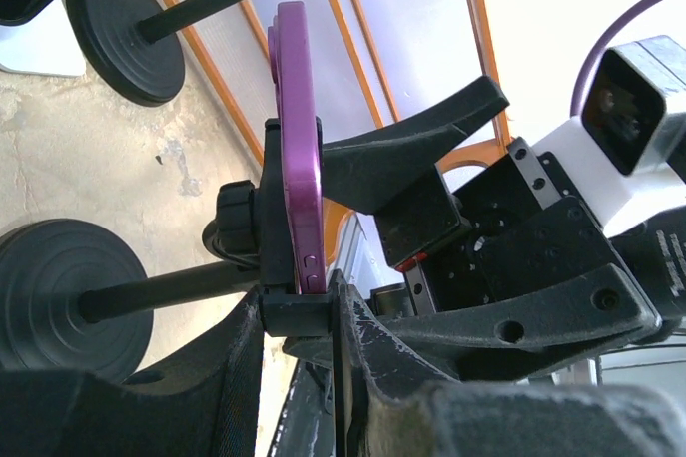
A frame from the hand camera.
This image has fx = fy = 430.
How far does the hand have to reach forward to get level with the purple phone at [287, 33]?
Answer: 3.3 centimeters
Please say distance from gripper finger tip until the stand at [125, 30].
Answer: 29.9 centimeters
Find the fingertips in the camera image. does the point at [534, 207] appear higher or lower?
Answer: higher
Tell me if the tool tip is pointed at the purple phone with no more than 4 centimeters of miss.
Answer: no
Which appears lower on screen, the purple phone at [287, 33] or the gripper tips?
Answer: the gripper tips
